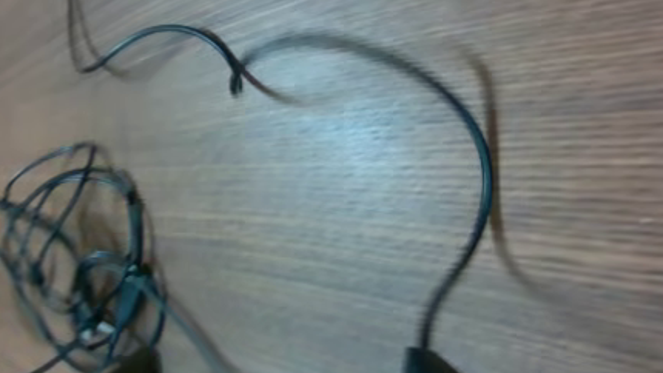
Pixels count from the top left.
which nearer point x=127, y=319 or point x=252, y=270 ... Point x=252, y=270.
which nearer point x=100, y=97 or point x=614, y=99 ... Point x=614, y=99.
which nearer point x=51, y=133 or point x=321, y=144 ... Point x=321, y=144.
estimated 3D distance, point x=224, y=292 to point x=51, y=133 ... 9.0 inches.
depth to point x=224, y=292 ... 10.3 inches.
